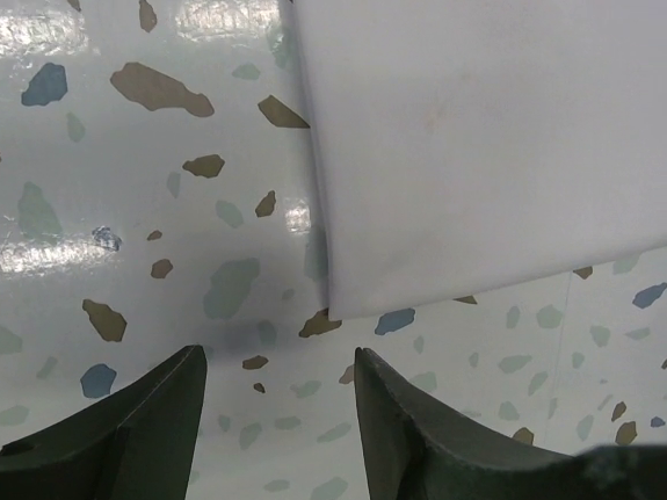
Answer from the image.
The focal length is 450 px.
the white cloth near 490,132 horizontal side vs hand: right
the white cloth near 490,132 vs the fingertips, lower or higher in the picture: higher
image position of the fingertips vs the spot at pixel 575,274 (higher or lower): lower
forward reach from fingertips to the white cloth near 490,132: 75 millimetres
